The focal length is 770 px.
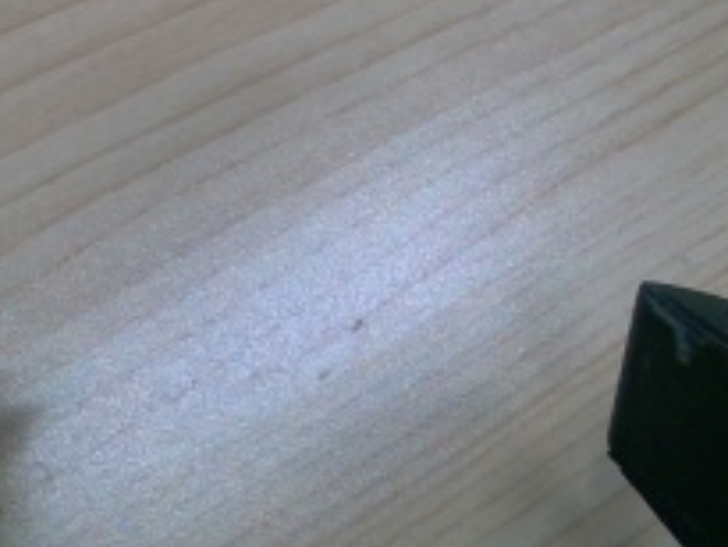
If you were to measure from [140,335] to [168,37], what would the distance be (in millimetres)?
58

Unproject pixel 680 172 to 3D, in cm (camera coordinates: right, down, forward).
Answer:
(5.4, -1.7, 14.6)

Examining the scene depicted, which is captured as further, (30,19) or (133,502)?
(30,19)

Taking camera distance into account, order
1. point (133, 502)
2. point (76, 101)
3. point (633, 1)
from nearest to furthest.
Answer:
point (133, 502) < point (76, 101) < point (633, 1)

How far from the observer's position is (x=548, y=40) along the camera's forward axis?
0.15 meters

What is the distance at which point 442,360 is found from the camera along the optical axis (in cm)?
11.9

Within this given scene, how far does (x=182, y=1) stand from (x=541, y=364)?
89 millimetres

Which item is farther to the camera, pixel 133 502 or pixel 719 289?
pixel 719 289

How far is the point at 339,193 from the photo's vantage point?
0.422 feet

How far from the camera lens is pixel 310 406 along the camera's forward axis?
11.0cm

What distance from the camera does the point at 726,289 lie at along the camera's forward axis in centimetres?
13.6

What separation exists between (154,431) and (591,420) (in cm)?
6.4

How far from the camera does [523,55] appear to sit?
15.2cm

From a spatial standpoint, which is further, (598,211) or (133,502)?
(598,211)

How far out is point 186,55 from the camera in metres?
0.14

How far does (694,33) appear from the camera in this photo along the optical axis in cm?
16.4

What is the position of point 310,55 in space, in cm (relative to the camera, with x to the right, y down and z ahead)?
(-1.0, -3.9, 14.1)

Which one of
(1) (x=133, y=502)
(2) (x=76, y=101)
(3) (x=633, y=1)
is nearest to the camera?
(1) (x=133, y=502)

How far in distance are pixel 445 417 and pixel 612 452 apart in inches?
0.95

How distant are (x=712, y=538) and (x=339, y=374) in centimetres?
5.1

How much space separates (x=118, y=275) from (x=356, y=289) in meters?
0.04

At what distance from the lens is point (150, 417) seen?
104 millimetres

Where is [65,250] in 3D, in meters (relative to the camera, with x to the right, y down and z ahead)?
(-0.046, -0.004, 0.113)
